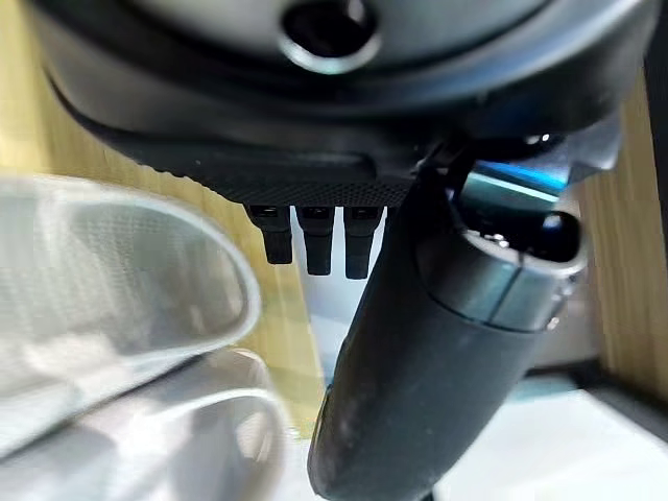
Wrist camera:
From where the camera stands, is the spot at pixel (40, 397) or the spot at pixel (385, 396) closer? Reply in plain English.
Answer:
Should be the spot at pixel (385, 396).
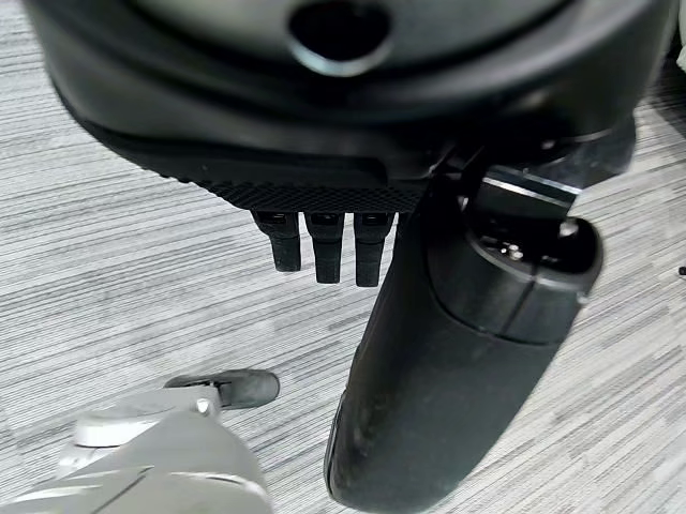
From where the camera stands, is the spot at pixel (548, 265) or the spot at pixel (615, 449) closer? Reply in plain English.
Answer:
Should be the spot at pixel (548, 265).
